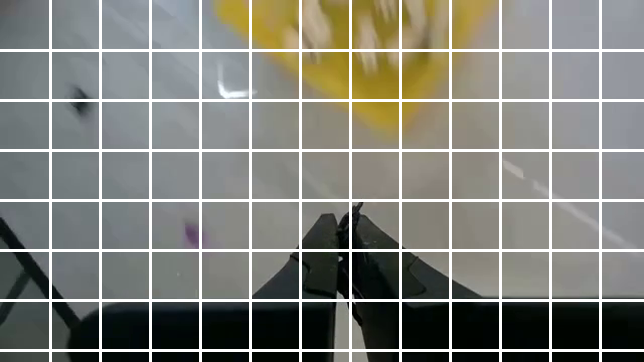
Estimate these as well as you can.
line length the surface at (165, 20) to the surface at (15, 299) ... 0.33 m
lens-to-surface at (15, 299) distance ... 0.35 m
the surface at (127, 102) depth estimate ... 0.31 m
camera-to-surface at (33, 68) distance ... 0.36 m
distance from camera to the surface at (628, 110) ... 0.19 m
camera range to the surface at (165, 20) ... 0.30 m
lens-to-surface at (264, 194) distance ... 0.26 m
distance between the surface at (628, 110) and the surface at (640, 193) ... 0.05 m
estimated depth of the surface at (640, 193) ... 0.18 m
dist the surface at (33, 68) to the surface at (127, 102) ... 0.15 m
